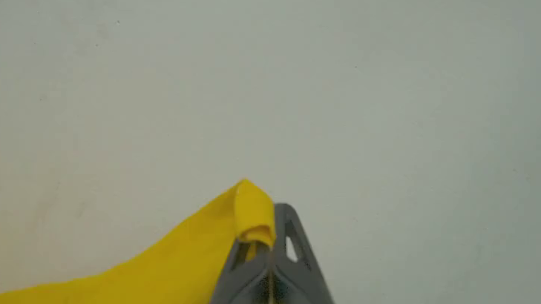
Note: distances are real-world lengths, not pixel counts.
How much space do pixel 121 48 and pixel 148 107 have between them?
0.101ft

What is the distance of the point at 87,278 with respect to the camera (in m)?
0.19

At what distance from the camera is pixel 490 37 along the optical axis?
199 mm

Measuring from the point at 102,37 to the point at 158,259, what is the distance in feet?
0.37

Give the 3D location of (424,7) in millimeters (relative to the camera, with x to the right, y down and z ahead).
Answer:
(85, -80, 205)

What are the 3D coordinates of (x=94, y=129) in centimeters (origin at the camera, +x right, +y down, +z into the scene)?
(-8.7, -1.1, 18.2)

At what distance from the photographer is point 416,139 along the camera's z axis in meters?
0.19

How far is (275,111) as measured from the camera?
0.19 meters

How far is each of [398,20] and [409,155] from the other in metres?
0.07

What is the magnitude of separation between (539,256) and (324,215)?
0.13m

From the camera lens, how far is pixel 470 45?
197mm

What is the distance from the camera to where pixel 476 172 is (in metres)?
0.20

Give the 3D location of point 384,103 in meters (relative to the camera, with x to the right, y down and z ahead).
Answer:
(0.059, -0.025, 0.190)

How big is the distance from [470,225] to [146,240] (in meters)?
0.17

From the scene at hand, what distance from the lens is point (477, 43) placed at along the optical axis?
19.8 centimetres

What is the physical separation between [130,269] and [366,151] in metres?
0.14

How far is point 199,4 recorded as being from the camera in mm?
186

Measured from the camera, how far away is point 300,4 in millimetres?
199
